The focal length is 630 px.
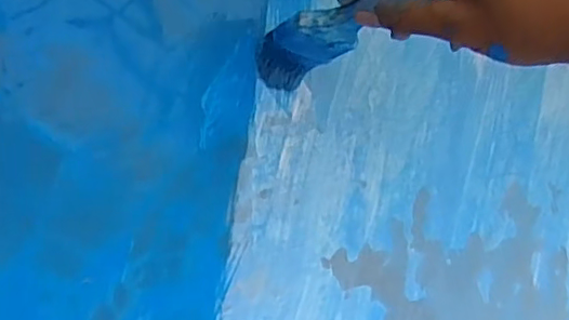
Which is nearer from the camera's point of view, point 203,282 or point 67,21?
point 67,21

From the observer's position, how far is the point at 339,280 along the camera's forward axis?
47.5cm

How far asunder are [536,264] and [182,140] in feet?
1.236

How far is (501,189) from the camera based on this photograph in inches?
22.50

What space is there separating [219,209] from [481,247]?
0.259 metres

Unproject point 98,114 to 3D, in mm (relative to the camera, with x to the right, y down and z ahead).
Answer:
(-112, -28, 383)

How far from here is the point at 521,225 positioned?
22.97 inches

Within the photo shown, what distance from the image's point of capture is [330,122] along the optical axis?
1.554 feet

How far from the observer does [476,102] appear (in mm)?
554

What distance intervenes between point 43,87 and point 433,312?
352 mm

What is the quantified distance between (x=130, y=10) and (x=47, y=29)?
0.170 feet

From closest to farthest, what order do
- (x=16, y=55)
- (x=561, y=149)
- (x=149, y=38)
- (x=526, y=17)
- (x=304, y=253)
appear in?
(x=526, y=17), (x=16, y=55), (x=149, y=38), (x=304, y=253), (x=561, y=149)

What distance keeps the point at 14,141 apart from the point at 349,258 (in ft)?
0.822

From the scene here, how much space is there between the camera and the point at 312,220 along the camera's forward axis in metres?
0.463

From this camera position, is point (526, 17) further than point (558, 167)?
No

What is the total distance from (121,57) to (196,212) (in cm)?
10.9

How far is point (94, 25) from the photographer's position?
38.4cm

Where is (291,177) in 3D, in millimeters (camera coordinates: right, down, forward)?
(5, 13, 454)

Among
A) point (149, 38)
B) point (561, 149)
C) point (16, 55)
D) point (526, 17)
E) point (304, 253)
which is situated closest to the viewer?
point (526, 17)

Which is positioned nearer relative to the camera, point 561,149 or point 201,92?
point 201,92

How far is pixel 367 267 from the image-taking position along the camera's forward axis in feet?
1.604

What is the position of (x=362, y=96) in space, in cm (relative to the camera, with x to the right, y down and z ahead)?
(6.1, -4.9, 48.9)

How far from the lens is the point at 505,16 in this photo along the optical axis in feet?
1.001
